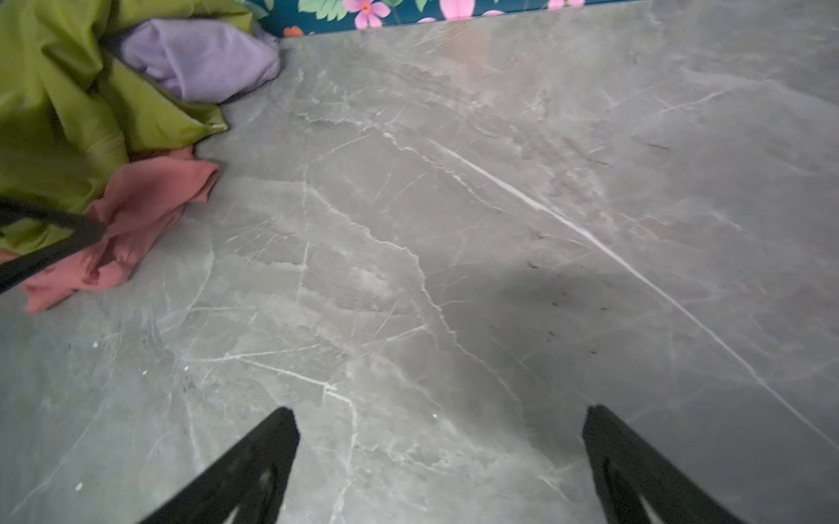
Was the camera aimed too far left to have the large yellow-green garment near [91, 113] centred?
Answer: no
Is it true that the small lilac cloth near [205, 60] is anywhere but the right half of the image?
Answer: yes
